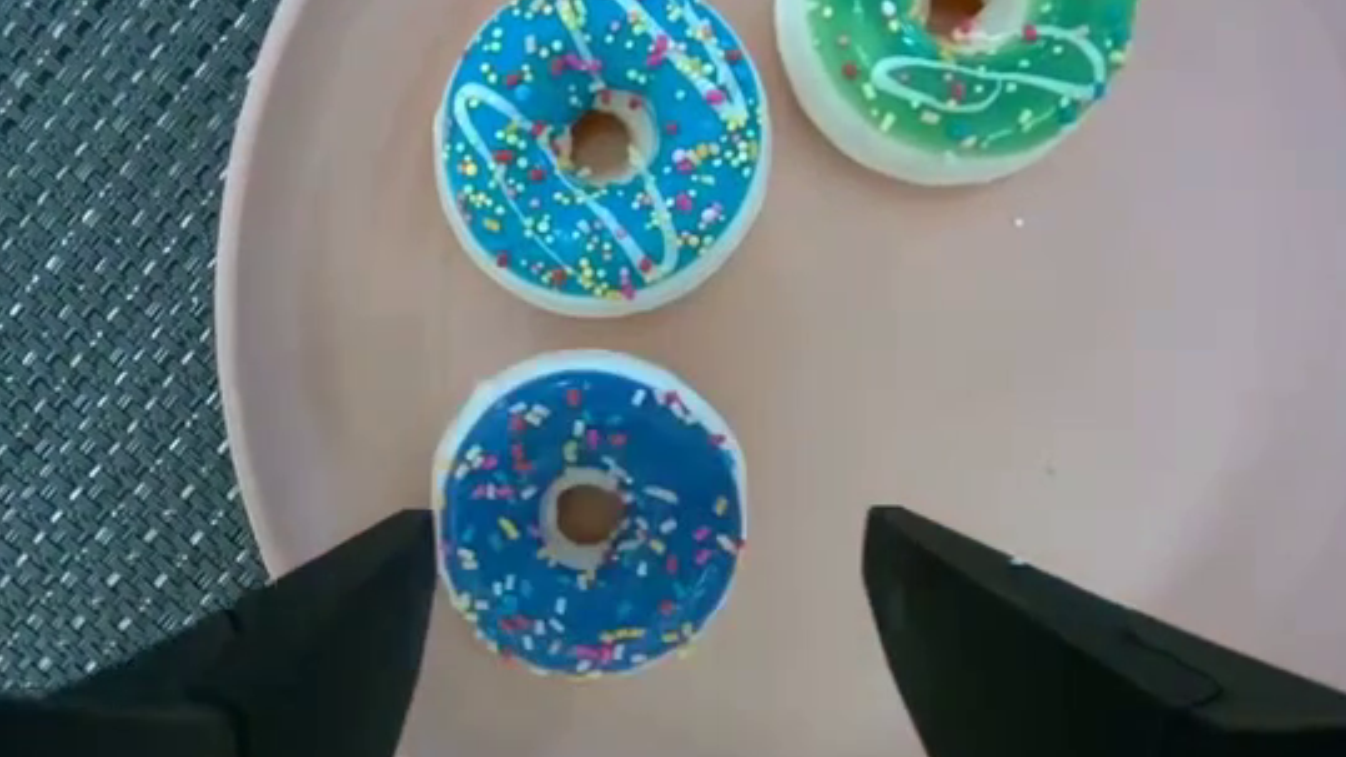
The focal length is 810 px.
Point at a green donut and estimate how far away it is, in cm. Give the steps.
Position in the image: (957, 58)
Opposite edges: (785, 67), (1120, 67)
Apparent size = 1120 − 785 = 335 px
True size ≈ 4.5 cm
Depth = focal length × true size ÷ apparent size = 810 × 4.5 ÷ 335 = 10.9 cm
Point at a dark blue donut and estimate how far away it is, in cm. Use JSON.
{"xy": [590, 518], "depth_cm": 11.8}
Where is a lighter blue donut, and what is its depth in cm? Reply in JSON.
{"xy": [600, 136], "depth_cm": 11.9}
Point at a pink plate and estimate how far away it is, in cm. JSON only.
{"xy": [1177, 376], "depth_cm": 13.1}
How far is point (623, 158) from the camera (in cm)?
11.9
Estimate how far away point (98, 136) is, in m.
0.135
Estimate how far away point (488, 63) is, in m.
0.112
